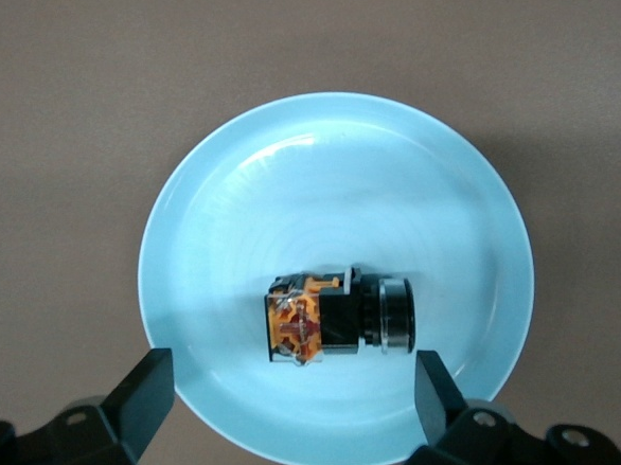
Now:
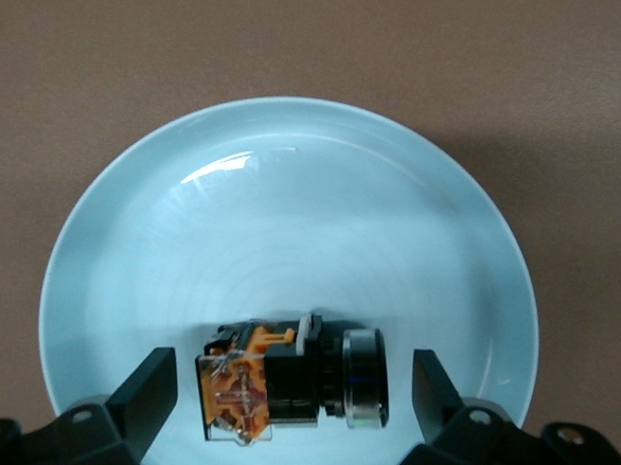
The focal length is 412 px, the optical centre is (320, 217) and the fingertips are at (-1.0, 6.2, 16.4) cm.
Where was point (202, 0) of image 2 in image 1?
[269, 12]
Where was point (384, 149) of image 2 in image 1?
[414, 135]
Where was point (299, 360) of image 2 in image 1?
[346, 298]
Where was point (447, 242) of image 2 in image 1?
[466, 217]
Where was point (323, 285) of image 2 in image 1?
[362, 245]
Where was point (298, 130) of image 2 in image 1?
[345, 119]
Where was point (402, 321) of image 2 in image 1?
[425, 275]
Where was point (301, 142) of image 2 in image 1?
[347, 128]
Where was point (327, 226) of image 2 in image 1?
[366, 197]
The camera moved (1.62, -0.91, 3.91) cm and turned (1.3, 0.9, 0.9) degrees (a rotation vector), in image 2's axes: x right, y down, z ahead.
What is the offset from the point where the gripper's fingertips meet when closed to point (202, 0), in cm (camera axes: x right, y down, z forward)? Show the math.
In image 1: (269, 12)
Lens distortion: small
Corrected for the turn = (269, 12) rotated by (-1.3, -0.9, -0.9) degrees = (260, 24)
Disparity in x = 260 - 202 = 58 px
Pixels from centre = 260 - 320 = -60 px
Depth = (focal length * move right - pixels from centre * move ahead) / disparity = (412 * 1.62 - (-60) * 3.91) / 58 = (667.44 - (-234.6)) / 58 = 902.04 / 58 = 15.6 cm
Right of the camera = (x - centre x) * depth / focal length = (202 - 320) * 15.6 / 412 = -4.5 cm
Down from the camera = (y - centre y) * depth / focal length = (0 - 217) * 15.6 / 412 = -8.2 cm
From the fingertips = (right, down, depth) - fingertips = (-4.5, -8.2, 15.6) - (-1.0, 6.2, 16.4) = (-3.5, -14.4, -0.8) cm
If I closed now, would that point be between the fingertips? no
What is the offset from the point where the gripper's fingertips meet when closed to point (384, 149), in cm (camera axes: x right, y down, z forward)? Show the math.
In image 1: (414, 135)
Lens distortion: small
Corrected for the turn = (414, 135) rotated by (-1.3, -0.9, -0.9) degrees = (406, 144)
Disparity in x = 406 - 384 = 22 px
Pixels from centre = 406 - 320 = 86 px
Depth = (focal length * move right - pixels from centre * move ahead) / disparity = (412 * 1.62 - 86 * 3.91) / 22 = (667.44 - 336.26) / 22 = 331.18 / 22 = 15.1 cm
Right of the camera = (x - centre x) * depth / focal length = (384 - 320) * 15.1 / 412 = 2.3 cm
Down from the camera = (y - centre y) * depth / focal length = (149 - 217) * 15.1 / 412 = -2.5 cm
From the fingertips = (right, down, depth) - fingertips = (2.3, -2.5, 15.1) - (-1.0, 6.2, 16.4) = (3.3, -8.7, -1.3) cm
If I closed now, would that point be between the fingertips? no
